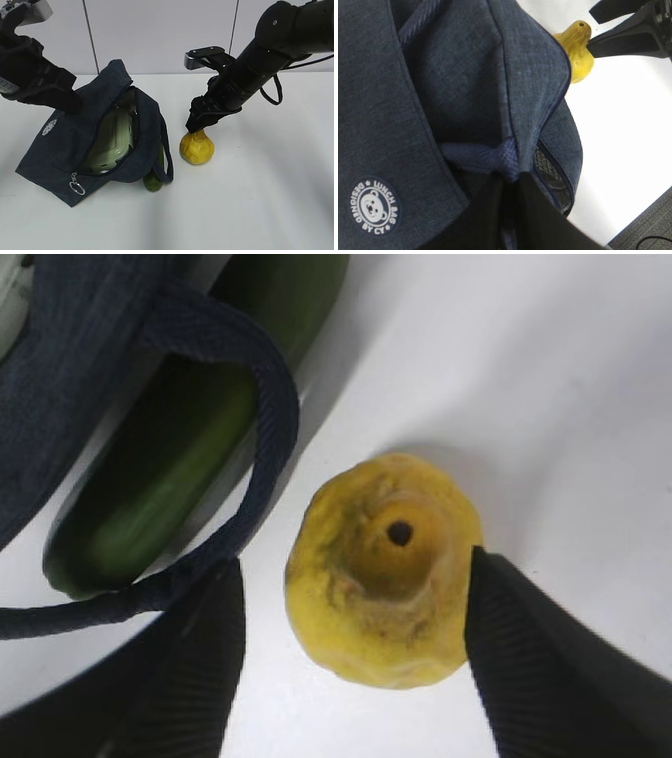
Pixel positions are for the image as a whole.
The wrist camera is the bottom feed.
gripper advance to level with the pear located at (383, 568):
2.8 cm
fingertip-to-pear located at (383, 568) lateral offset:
right by 0.8 cm
